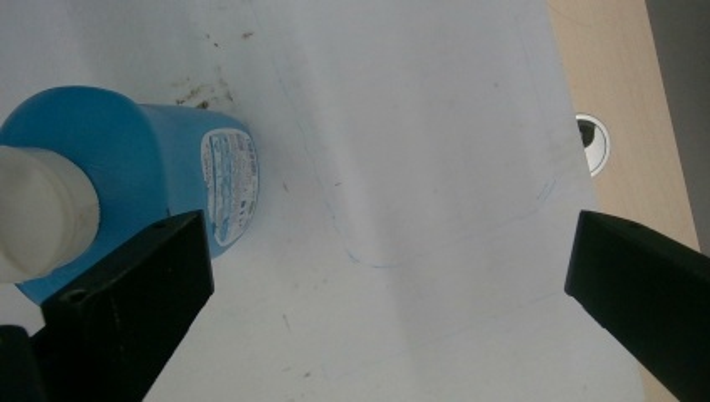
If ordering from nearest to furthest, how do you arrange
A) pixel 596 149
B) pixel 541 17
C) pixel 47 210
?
1. pixel 47 210
2. pixel 541 17
3. pixel 596 149

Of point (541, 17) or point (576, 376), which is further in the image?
point (576, 376)

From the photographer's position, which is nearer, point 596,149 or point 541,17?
point 541,17

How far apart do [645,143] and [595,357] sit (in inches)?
7.41

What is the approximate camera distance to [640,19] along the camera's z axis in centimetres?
29.4

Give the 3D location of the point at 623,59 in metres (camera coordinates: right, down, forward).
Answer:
(0.222, -0.116, 0.297)

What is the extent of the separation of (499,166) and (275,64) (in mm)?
187

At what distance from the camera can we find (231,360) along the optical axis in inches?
11.44

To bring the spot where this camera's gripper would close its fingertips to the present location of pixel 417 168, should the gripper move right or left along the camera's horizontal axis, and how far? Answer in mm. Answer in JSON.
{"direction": "right", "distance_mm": 40}

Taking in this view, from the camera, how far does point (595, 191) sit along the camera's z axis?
29.2cm

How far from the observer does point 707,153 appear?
312 millimetres

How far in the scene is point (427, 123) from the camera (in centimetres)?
27.6

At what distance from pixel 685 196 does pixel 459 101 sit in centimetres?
22.6

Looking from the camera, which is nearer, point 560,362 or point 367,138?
point 367,138

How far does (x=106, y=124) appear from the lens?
0.119m

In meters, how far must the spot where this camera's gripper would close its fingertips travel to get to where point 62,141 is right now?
0.107

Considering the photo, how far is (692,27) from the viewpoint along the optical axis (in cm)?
29.8

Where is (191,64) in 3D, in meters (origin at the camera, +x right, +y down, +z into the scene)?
(-0.117, -0.098, 0.260)

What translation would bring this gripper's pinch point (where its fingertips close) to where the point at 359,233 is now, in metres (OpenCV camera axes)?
(-0.005, 0.019, 0.171)

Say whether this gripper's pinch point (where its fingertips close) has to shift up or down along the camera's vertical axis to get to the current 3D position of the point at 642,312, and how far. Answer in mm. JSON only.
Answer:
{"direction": "down", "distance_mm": 17}

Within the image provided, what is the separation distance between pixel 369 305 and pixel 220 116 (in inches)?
7.05

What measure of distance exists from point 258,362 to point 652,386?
34.2cm

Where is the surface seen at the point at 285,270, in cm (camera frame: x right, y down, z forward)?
(-5.4, 5.5, 28.4)

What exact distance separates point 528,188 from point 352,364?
200 mm

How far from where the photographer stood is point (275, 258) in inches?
11.11

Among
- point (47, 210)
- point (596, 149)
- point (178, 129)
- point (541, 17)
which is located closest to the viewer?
point (47, 210)

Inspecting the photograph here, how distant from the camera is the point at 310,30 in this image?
26.3 cm
